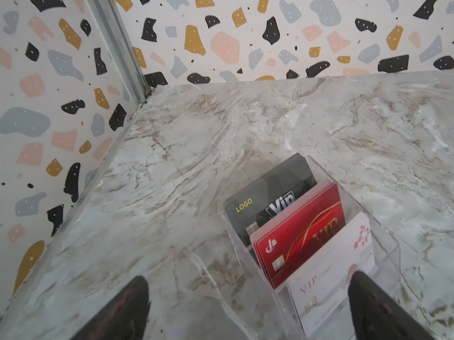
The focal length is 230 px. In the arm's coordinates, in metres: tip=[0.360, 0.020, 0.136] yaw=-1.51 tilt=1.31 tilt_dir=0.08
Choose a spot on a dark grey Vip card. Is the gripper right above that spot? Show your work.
Dark grey Vip card: at (257, 202)
Spot straight below the gripper: below the picture
Error right in the picture ≈ 0.005 m
Error up in the picture ≈ 0.086 m
Picture right, in the arm's axes = (cos(yaw), sin(yaw)) = (cos(-1.51), sin(-1.51)) = (0.061, -0.998)
Picture up, in the arm's axes = (-sin(yaw), cos(yaw)) = (0.998, 0.061)
Move = error right · picture right + error up · picture up = 0.005 · (0.061, -0.998) + 0.086 · (0.998, 0.061) = (0.086, 0.000) m
Goal = tip + move = (0.360, 0.020) + (0.086, 0.000) = (0.446, 0.020) m
Distance to move = √(0.086² + 0.000²) = 0.086 m
Lined up (within 0.02 m)? 0.086 ≥ 0.02, so no
